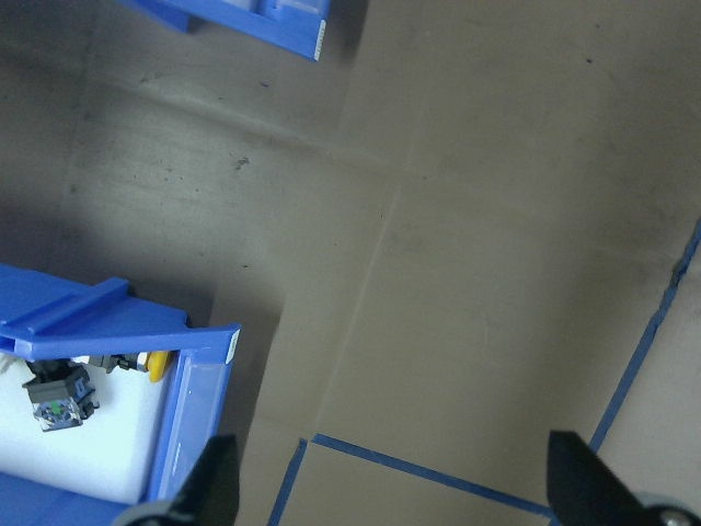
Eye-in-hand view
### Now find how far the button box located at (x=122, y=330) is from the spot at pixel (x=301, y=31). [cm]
23.4

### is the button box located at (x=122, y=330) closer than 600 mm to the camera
Yes

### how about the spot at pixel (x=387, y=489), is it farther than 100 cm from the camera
No

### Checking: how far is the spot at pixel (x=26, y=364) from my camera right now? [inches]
15.9

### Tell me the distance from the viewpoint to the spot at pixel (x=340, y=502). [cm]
45.9

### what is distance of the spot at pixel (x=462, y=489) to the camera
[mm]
452

